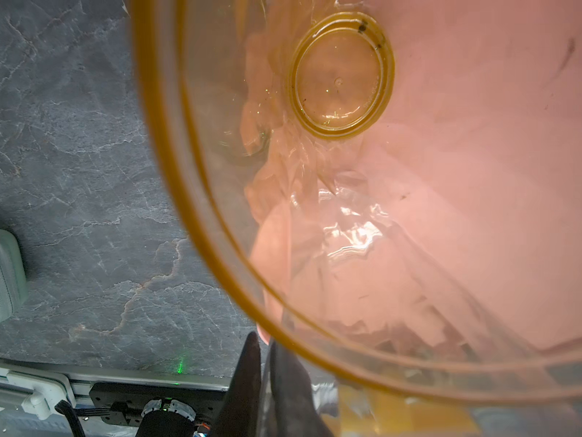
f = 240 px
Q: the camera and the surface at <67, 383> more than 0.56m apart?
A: no
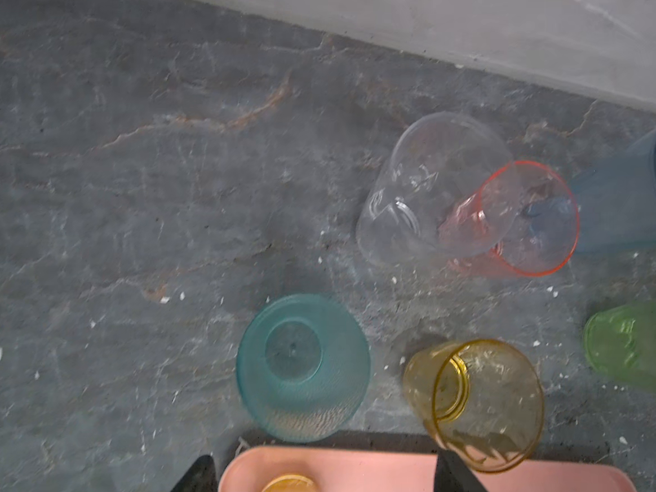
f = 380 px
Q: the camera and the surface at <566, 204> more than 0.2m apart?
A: yes
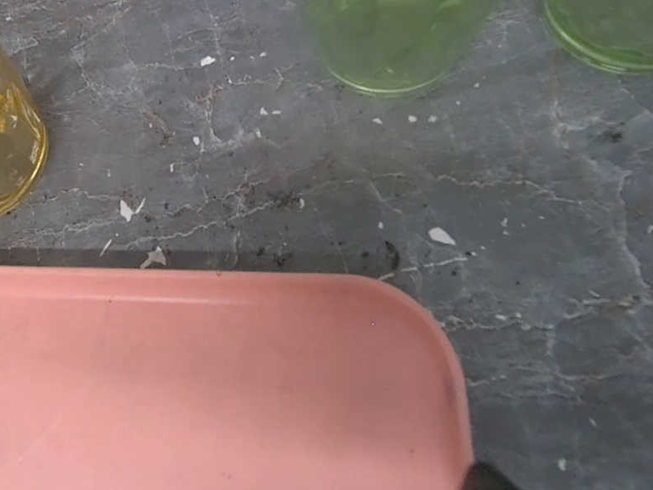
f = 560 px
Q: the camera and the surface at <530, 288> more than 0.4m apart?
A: no
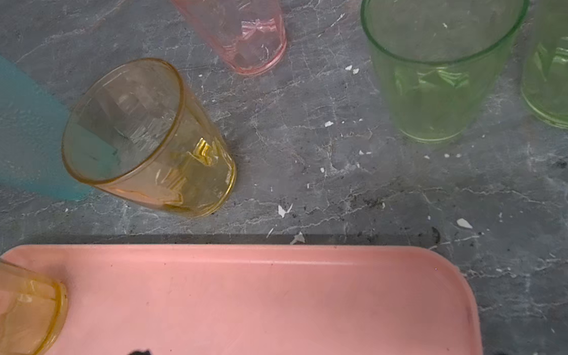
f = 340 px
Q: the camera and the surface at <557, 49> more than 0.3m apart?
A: no
